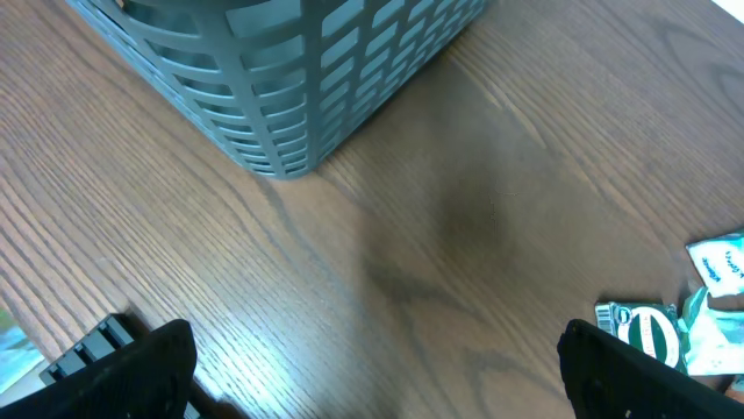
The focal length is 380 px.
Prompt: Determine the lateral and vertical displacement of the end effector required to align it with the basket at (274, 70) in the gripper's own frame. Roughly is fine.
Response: Left 4 centimetres / up 5 centimetres.

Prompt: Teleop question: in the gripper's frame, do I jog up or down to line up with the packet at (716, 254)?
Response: Down.

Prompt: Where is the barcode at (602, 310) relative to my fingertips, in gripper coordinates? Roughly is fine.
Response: Right 21 centimetres / down 16 centimetres / forward 20 centimetres.

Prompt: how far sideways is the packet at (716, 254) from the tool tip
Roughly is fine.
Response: Right 34 centimetres.

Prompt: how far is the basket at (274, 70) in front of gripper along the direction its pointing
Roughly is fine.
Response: 11 centimetres.

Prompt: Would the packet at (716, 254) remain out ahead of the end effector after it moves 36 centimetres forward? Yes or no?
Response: No.

